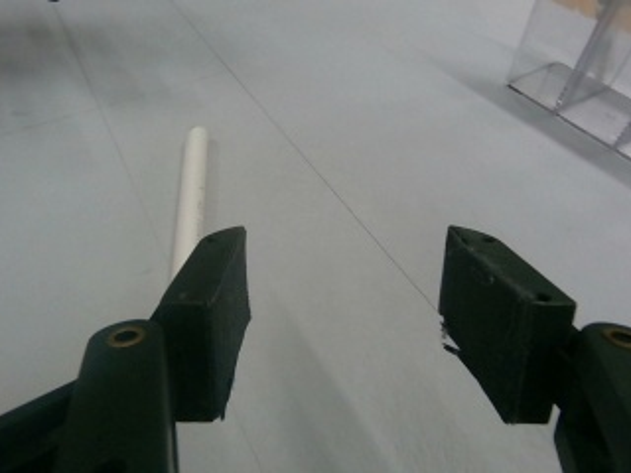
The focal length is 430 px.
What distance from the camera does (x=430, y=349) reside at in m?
0.17

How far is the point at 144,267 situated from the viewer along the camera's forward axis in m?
0.20

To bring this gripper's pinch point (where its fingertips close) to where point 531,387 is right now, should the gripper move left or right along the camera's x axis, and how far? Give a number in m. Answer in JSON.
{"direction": "right", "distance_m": 0.030}

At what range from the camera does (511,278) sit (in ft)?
0.25

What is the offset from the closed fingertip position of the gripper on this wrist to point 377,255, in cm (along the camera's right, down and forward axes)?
(2.3, 0.3, 9.1)

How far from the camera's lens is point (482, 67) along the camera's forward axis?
0.31 m

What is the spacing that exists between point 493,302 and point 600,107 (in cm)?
23.2

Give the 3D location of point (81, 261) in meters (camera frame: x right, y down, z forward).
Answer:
(-0.110, 0.012, 0.199)

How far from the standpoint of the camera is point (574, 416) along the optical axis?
0.218 feet

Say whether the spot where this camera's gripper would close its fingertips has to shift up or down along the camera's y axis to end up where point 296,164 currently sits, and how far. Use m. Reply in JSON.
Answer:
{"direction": "up", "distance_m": 0.047}

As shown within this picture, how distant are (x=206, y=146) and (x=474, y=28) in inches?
9.92

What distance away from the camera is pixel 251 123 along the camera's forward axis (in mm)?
269

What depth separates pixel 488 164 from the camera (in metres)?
0.24

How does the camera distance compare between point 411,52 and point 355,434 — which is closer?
point 355,434

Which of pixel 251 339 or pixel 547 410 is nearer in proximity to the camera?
pixel 547 410

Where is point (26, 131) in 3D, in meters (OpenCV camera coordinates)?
(-0.179, -0.066, 0.260)

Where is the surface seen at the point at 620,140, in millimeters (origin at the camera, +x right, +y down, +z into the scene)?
(174, -55, 247)

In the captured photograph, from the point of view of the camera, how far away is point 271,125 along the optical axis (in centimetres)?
26.7

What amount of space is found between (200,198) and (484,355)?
164 millimetres

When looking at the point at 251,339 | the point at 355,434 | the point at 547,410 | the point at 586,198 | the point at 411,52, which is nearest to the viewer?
the point at 547,410

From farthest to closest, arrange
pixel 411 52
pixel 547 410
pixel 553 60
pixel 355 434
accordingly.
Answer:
pixel 411 52 > pixel 553 60 > pixel 355 434 > pixel 547 410

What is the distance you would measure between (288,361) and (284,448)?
0.03 m

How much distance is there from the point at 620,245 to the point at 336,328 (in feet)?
0.48

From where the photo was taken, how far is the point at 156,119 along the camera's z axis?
0.27m

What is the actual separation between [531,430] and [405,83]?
22.7 centimetres

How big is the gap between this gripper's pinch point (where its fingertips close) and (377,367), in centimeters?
7.4

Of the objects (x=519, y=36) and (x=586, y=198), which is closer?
(x=586, y=198)
